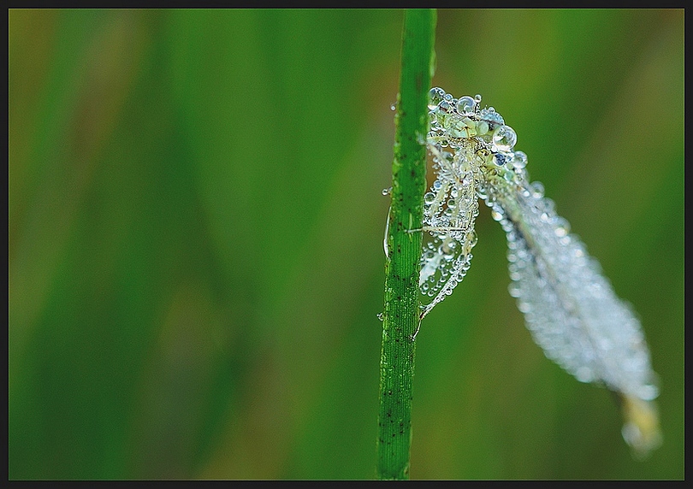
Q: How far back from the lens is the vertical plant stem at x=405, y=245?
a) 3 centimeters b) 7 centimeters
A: b
